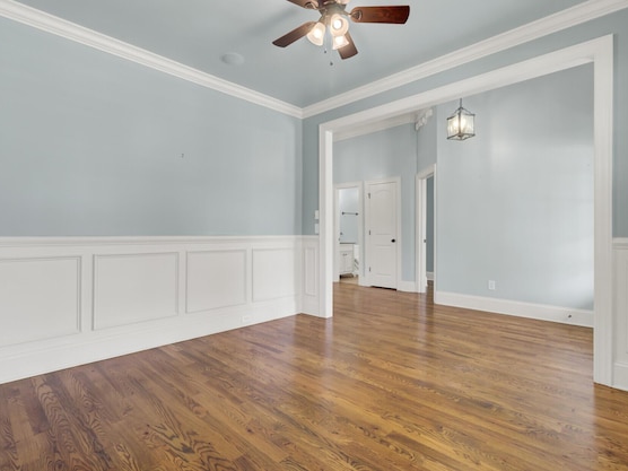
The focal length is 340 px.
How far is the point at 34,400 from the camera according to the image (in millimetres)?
2285

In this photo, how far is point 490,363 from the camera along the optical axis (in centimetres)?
288

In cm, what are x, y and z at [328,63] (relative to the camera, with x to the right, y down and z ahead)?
(14, -174, 345)

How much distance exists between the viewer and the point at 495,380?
2.54 meters

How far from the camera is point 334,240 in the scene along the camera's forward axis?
8080 mm

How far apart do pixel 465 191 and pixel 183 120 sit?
3.96 meters

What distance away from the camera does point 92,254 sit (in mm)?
2960

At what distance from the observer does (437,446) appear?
1.74 metres

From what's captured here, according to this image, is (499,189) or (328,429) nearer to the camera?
(328,429)

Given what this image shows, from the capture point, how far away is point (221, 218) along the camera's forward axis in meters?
3.91

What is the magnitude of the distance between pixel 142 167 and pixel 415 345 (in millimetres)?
3146

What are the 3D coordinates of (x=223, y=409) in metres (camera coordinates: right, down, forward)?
(-0.57, 1.09, 2.14)

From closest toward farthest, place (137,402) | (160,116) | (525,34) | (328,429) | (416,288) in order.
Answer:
(328,429) → (137,402) → (525,34) → (160,116) → (416,288)

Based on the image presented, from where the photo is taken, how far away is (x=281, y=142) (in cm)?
455

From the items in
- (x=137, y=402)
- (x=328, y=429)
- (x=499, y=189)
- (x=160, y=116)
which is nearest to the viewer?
(x=328, y=429)

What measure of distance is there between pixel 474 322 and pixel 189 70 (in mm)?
4350

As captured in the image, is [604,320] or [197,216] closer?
[604,320]

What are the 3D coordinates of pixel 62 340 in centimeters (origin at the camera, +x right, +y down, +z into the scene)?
(-204, 85, 280)

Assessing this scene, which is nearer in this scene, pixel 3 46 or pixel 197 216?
pixel 3 46

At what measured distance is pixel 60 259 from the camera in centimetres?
281

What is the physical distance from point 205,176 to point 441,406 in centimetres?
309

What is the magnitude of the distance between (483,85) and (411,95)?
711mm

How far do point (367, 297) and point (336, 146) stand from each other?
11.8ft
